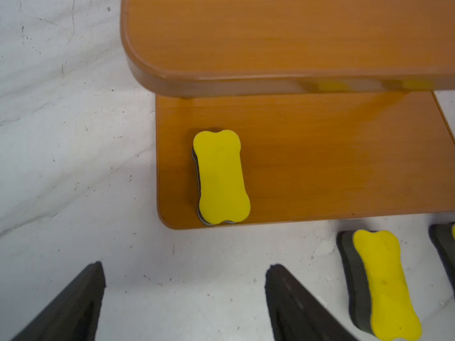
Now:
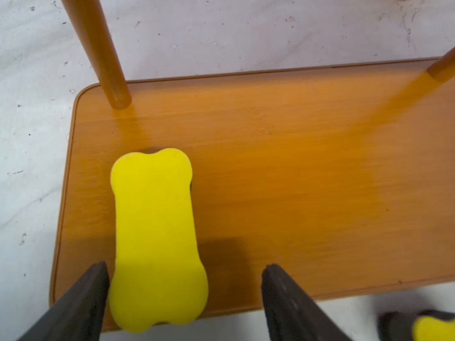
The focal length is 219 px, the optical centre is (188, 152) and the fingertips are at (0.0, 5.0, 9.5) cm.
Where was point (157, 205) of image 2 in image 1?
[222, 163]
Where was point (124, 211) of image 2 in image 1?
[204, 165]
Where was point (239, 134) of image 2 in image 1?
[266, 122]
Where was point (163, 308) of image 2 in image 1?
[227, 213]
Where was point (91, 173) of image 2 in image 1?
[172, 141]
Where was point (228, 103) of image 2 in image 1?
[259, 100]
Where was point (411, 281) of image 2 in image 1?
[359, 214]
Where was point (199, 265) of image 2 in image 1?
[245, 195]
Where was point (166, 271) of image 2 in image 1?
[228, 196]
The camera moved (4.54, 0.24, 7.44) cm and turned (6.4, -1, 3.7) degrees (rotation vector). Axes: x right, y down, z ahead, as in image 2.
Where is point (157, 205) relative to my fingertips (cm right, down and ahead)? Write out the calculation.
Same point in image 1: (222, 163)
Lens distortion: small
Without the rotation = (222, 163) rotated by (-6.4, 1, -3.7) degrees = (228, 185)
Disparity in x = 228 - 157 = 71 px
Pixels from centre = 228 - 188 = 40 px
Depth = (focal length × move right - pixels from centre × move ahead) / disparity = (219 × 4.54 - 40 × 7.44) / 71 = (994.26 - 297.6) / 71 = 696.66 / 71 = 9.8 cm
Right of the camera ≈ -1.4 cm
Down from the camera ≈ 2.2 cm
Offset = (right, down, depth) - fingertips = (-1.4, 2.2, 9.8) - (0.0, 5.0, 9.5) = (-1.4, -2.8, 0.3) cm
Between the fingers? no
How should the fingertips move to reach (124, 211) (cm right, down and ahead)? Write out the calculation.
Same point in image 1: (204, 165)
Lens distortion: small
Without the rotation = (204, 165) rotated by (-6.4, 1, -3.7) degrees = (210, 189)
Disparity in x = 210 - 124 = 86 px
Pixels from centre = 210 - 188 = 22 px
Depth = (focal length × move right - pixels from centre × move ahead) / disparity = (219 × 4.54 - 22 × 7.44) / 86 = (994.26 - 163.68) / 86 = 830.58 / 86 = 9.7 cm
Right of the camera ≈ -2.8 cm
Down from the camera ≈ 2.4 cm
Offset = (right, down, depth) - fingertips = (-2.8, 2.4, 9.7) - (0.0, 5.0, 9.5) = (-2.8, -2.6, 0.2) cm
Between the fingers? no
